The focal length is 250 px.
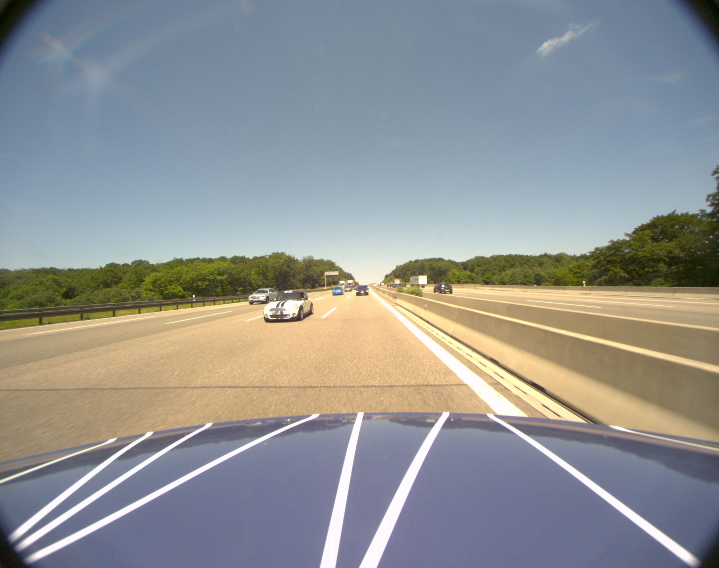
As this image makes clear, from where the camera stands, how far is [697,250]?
41.3 metres

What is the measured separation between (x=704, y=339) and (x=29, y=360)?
17.2 metres

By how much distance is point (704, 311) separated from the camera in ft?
37.8

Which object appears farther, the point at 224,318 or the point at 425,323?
the point at 224,318

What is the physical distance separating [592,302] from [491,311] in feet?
44.7

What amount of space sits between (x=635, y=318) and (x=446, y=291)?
21.3 m

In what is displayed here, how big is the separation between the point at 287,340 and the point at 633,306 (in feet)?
59.5

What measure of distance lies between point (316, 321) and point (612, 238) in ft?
224

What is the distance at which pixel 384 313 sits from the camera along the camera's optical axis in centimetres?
1325

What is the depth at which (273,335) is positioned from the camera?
8660 mm

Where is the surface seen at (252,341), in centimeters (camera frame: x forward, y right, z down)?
(778, -333, 169)

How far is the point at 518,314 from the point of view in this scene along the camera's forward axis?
6.97m

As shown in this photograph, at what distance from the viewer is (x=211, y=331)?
10092 millimetres

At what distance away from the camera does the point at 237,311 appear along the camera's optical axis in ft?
60.0

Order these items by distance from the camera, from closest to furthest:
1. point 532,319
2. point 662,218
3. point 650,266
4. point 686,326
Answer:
1. point 532,319
2. point 686,326
3. point 650,266
4. point 662,218

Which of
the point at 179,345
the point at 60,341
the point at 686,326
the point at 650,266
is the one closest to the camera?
the point at 179,345

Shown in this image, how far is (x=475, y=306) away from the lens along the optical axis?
31.9 ft

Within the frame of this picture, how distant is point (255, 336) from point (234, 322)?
463 centimetres

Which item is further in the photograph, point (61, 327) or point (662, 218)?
point (662, 218)

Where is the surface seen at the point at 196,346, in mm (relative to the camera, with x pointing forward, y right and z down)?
(7393, -4812, 1755)

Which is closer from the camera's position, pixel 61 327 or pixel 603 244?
pixel 61 327

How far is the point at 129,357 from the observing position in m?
6.42

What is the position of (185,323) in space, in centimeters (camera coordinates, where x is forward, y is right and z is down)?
(1262, -876, 184)
